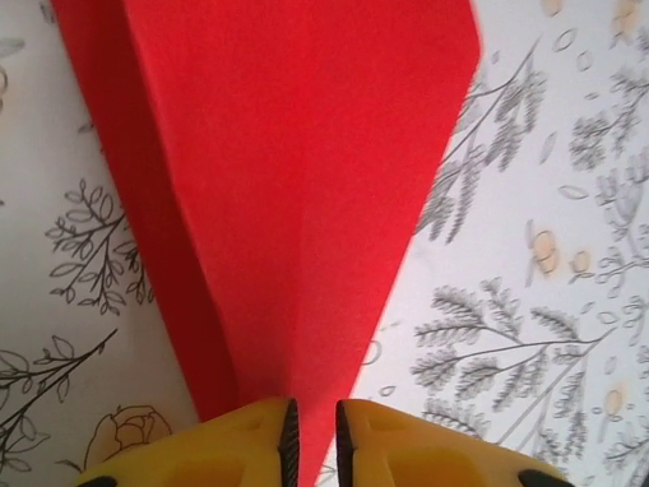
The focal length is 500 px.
Q1. how far away is the folded red paper sheet at (291, 162) from the camera in this shot
A1. approximately 10.6 cm

Q2. Straight-line distance, the folded red paper sheet at (291, 162) to the point at (28, 328)?
A2. approximately 5.9 cm

Q3. Going by depth from the camera, is the point at (561, 210) the nearer one relative to the point at (422, 277)?
A3. no

Q4. how much deeper in the frame is the point at (222, 226) than the point at (403, 428)
A4. approximately 2.4 cm

Q5. Tell me the distance between the point at (52, 66) and the point at (43, 416).
A5. approximately 6.1 cm

Q6. Tell me the distance between the camera and the point at (28, 328).
A6. approximately 8.4 cm

Q7. The point at (52, 66) is how far from the camera?
A7. approximately 8.4 cm

